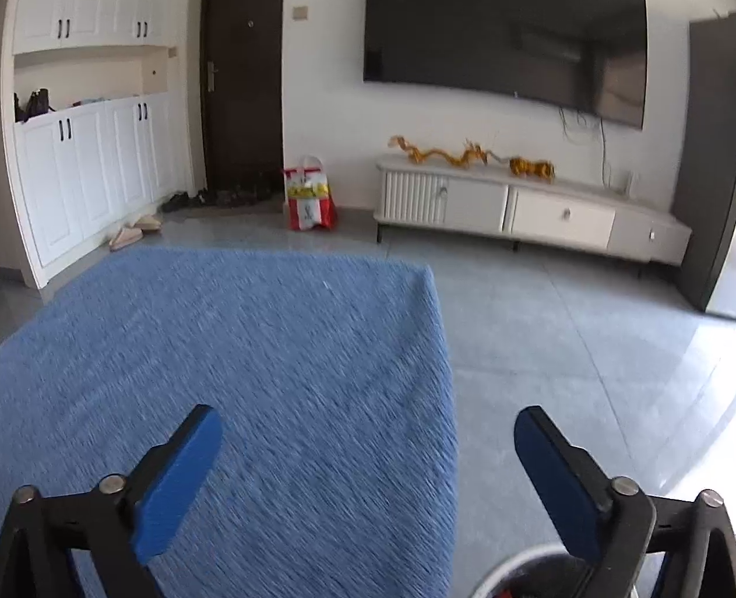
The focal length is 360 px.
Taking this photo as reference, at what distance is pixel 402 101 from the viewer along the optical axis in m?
1.670

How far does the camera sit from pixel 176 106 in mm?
2262

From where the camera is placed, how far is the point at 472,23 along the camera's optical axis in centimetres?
136.2

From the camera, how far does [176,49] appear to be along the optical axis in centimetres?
202.2

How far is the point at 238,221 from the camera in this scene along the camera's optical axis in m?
2.137

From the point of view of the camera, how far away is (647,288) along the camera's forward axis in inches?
60.44

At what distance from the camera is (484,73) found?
149.1cm

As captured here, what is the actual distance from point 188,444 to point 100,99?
2.734 meters

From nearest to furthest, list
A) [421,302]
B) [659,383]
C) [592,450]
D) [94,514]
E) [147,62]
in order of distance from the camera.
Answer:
[94,514] → [421,302] → [592,450] → [659,383] → [147,62]

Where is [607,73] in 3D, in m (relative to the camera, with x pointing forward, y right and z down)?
(1.315, 1.272, -1.213)

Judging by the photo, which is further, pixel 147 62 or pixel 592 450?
pixel 147 62

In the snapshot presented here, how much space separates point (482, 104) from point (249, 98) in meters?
1.768

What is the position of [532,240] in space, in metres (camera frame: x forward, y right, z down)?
(1.653, 0.822, -0.295)

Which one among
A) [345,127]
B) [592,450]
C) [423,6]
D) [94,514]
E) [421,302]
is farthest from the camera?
[345,127]

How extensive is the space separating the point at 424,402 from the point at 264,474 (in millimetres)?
144

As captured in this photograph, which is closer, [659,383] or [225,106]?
[659,383]

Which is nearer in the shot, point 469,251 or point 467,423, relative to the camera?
point 467,423

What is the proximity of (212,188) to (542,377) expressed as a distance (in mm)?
2822

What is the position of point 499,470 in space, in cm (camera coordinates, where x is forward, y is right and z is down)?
(70.9, 29.8, 38.6)

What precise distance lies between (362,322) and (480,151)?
62.58 inches

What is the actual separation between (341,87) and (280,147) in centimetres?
97.6

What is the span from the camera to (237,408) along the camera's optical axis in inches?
11.31

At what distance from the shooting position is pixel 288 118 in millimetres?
1848
